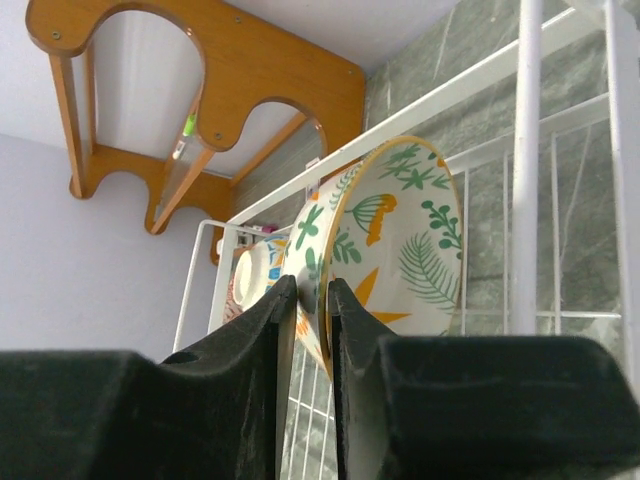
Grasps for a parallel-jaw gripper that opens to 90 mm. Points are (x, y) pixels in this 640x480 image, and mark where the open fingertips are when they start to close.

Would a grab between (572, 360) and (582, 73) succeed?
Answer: Yes

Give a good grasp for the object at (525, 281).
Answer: [[567, 355], [586, 75]]

